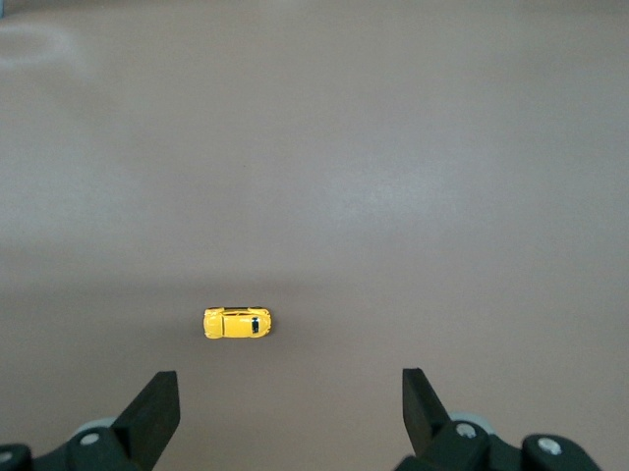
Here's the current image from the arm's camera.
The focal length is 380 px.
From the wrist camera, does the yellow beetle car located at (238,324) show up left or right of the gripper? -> left
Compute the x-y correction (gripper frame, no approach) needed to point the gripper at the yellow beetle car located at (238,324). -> left by 105 mm and down by 121 mm
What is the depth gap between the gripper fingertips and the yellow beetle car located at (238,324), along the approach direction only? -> 406 mm
